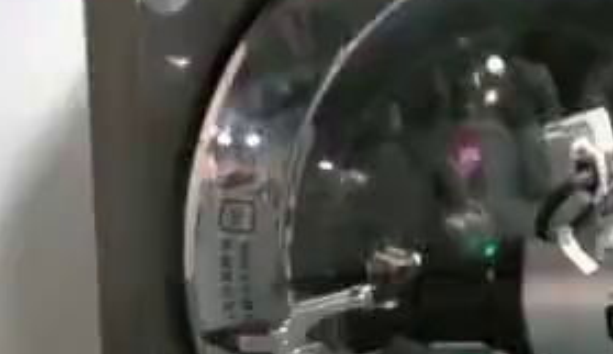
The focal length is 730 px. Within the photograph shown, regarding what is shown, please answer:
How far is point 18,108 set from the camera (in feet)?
4.577

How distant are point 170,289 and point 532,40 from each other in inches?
13.47

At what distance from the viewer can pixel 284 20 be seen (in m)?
0.524

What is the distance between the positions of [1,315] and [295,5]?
1119 mm

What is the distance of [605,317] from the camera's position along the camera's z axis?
36.1 cm

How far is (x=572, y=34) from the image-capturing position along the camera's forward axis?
580mm

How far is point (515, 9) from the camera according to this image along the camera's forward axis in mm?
561

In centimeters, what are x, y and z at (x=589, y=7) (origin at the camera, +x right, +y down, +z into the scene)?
(21.9, -13.0, 56.5)

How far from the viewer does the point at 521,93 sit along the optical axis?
1.900 ft

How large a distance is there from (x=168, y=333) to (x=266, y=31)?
234mm

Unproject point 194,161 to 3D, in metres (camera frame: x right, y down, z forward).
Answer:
(-0.081, -0.011, 0.524)

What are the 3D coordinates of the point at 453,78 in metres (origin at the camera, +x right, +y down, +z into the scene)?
(0.116, -0.077, 0.575)

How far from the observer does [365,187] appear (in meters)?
0.575

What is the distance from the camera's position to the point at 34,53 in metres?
1.396

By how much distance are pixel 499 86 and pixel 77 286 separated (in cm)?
106.4

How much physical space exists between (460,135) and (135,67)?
10.07 inches

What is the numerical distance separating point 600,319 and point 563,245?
0.136ft

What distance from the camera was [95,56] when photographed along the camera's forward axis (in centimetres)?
55.8
